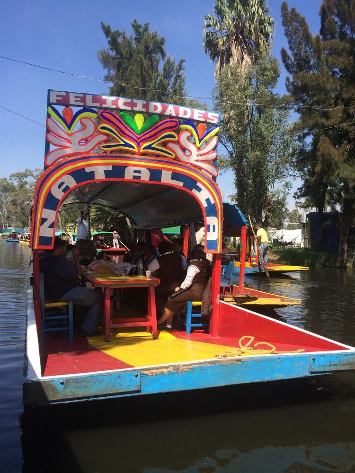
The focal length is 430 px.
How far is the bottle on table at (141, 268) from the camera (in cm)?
636.3
